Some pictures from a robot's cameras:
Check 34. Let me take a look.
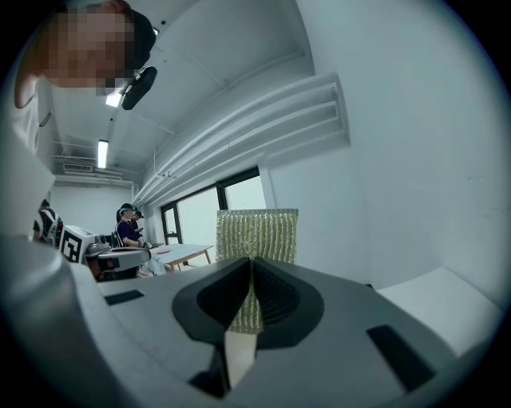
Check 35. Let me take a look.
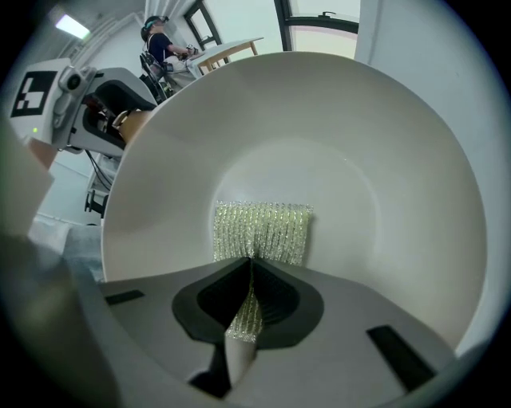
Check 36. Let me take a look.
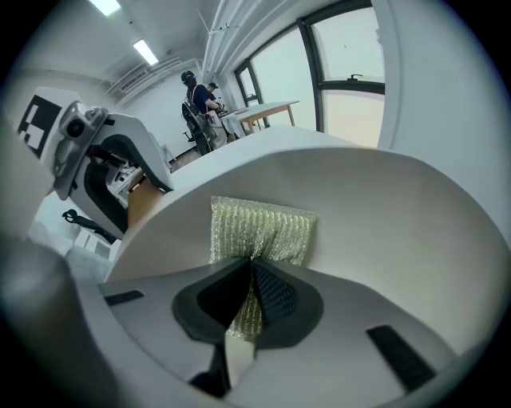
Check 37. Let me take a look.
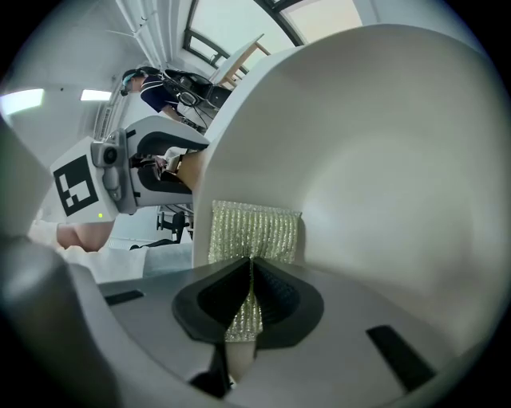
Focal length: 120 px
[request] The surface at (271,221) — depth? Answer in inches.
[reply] It's 4.9 inches away.
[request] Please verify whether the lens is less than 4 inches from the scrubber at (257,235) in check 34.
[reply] No
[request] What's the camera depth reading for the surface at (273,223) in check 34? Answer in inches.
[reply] About 5.0 inches.
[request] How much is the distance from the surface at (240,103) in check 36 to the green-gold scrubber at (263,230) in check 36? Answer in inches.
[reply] Looks like 155.3 inches.
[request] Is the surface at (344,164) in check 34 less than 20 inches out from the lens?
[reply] No
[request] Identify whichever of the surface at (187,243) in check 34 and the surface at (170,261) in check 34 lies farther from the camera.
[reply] The more distant is the surface at (187,243) in check 34.
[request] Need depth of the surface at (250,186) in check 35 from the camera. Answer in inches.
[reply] It's roughly 5.9 inches from the lens.
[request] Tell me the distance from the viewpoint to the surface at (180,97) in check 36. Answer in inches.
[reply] Somewhere near 108.6 inches.
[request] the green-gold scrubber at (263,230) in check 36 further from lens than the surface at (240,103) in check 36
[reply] No
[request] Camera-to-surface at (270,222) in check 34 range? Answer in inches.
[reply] Estimated at 5.1 inches.
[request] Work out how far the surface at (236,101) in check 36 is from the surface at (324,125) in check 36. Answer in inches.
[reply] Around 106.3 inches.
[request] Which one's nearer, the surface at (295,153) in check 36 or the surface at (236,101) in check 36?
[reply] That's the surface at (295,153) in check 36.
